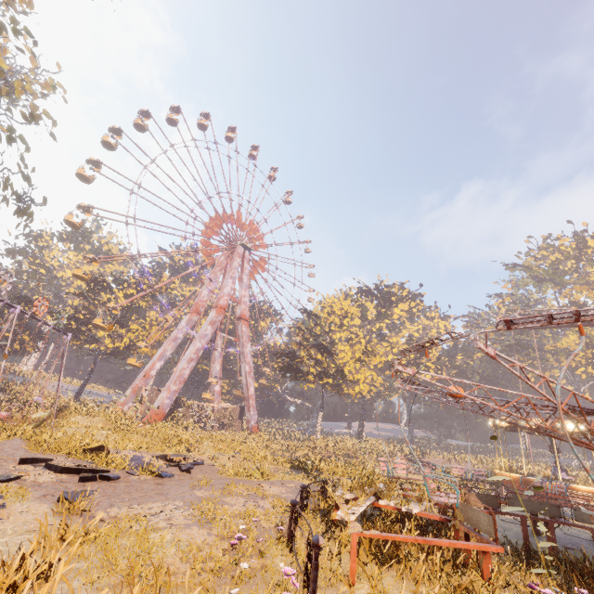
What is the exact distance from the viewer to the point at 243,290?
146ft

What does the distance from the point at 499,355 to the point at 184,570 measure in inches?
230

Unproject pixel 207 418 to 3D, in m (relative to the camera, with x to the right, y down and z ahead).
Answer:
(-10.89, 14.73, 36.12)

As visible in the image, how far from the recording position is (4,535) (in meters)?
5.00

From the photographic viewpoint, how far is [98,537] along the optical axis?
200 inches

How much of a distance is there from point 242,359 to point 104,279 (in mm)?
24228

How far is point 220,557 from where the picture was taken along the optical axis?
14.3 ft

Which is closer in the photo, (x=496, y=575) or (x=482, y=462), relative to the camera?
(x=496, y=575)

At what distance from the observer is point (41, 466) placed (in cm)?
976

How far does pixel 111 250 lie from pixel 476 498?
88.1 metres

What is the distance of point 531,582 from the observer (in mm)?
5305

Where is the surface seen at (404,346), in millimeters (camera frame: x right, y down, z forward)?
(18859, 8736, 52250)

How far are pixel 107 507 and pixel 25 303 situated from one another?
149 feet

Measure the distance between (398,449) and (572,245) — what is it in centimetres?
5063

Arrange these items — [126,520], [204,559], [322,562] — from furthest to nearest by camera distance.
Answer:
[126,520] → [322,562] → [204,559]

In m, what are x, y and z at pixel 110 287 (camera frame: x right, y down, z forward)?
(-25.59, -1.34, 40.84)

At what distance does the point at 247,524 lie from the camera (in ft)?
20.6

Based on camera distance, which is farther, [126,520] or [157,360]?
[157,360]

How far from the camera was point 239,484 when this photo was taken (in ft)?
31.7

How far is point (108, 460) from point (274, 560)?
9.13 meters

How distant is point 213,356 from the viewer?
4325 centimetres

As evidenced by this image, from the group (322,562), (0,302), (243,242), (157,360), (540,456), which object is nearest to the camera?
(322,562)

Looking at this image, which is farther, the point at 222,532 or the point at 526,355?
the point at 526,355
